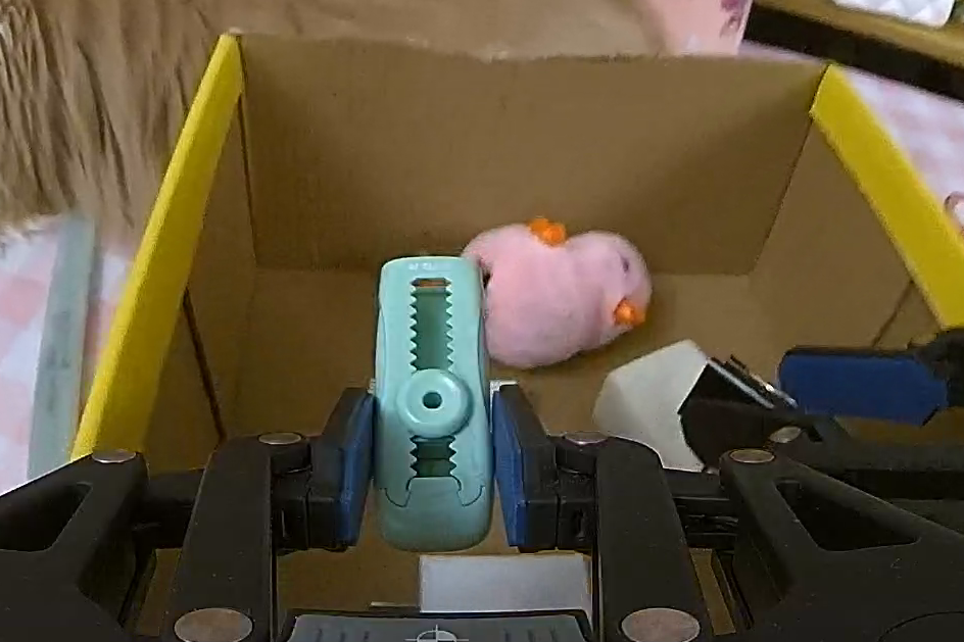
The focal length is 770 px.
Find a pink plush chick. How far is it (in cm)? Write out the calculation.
Position in the image: (558, 297)
Endpoints: (545, 219), (578, 352)
Span in the image = sqrt((578 - 545)^2 + (352 - 219)^2) = 137 px
Real span ≈ 5.2 cm
Depth = focal length * real span / span in the image = 770 * 5.2 / 137 = 29.2 cm
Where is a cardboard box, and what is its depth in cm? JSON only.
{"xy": [320, 163], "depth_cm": 29.6}
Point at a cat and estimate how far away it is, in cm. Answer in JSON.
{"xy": [18, 94], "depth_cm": 31.7}
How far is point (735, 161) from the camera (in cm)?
30.2
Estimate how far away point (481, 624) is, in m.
0.06
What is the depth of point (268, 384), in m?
0.29
